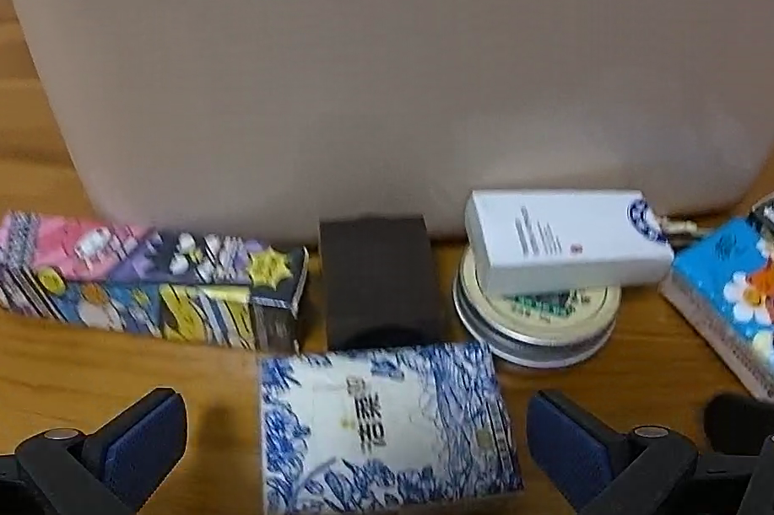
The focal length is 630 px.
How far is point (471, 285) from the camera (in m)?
0.187
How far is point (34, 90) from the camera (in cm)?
30.8
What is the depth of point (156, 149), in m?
0.174
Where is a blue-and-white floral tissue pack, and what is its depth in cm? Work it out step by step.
Location: (370, 435)
Opposite edges: (261, 446), (508, 423)
Size in pixels = sqrt((508 - 261)**2 + (446 - 423)**2) = 248 px
True size ~ 6.3 cm
Depth = focal length * true size / size in pixels = 630 * 6.3 / 248 = 16.0 cm
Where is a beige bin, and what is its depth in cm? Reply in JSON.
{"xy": [282, 28], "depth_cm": 14.6}
